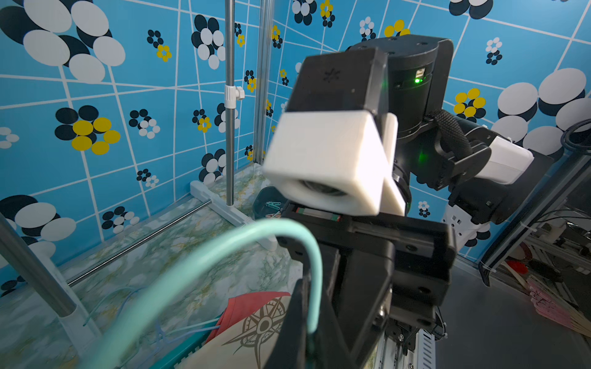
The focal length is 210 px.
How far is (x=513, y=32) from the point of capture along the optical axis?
0.493 m

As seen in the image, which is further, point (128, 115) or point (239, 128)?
point (239, 128)

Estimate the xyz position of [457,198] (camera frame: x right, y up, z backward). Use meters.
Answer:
(0.278, -0.043, -0.379)

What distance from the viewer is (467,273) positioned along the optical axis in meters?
0.710

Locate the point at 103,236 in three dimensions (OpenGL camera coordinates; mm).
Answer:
(-572, -169, -585)

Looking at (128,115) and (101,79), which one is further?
(128,115)

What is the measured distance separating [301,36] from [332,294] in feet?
2.717

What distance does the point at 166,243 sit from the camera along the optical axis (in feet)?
1.944

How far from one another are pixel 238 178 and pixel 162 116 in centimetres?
37.2

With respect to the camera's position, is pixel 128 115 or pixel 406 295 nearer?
pixel 406 295

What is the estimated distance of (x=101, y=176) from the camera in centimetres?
52.8

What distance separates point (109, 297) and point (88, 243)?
19.3 cm

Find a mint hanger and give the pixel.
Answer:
[192, 271]

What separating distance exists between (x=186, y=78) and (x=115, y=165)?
0.298 meters

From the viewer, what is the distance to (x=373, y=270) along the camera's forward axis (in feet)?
0.329

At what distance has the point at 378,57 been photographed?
6.5cm

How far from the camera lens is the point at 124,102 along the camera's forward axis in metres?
0.511

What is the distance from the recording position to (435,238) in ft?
0.355
